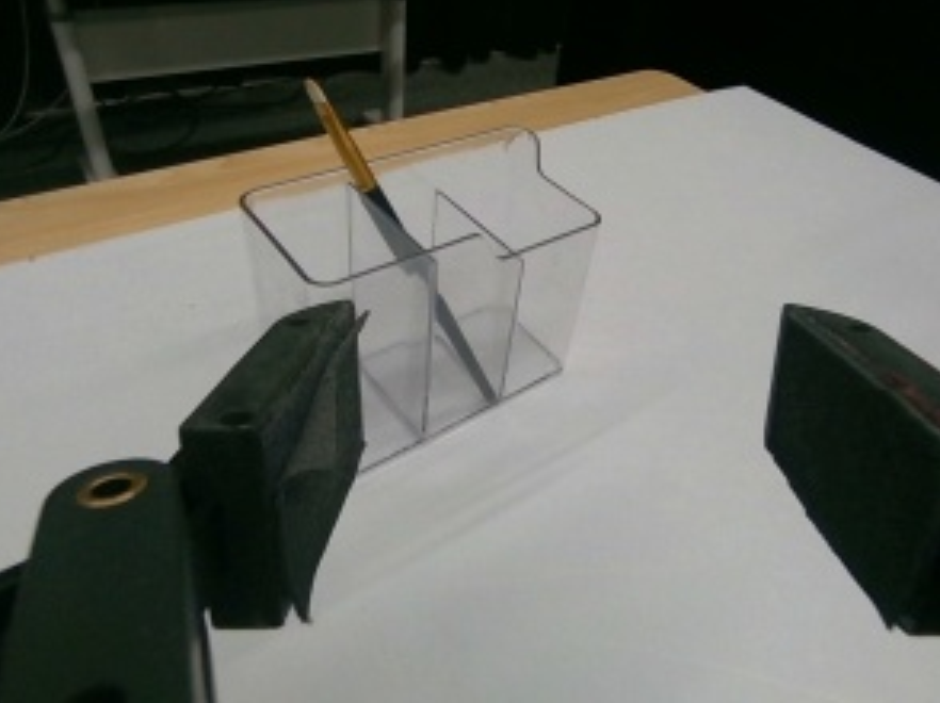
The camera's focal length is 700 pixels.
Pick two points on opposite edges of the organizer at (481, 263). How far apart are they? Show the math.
True size: about 11.4 cm
Edge pixels: (377, 160), (497, 400)
Size in pixels = sqrt((497 - 377)^2 + (400 - 160)^2) = 268 px
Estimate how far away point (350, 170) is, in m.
0.258
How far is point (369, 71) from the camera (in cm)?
228.7
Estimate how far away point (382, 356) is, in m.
0.243
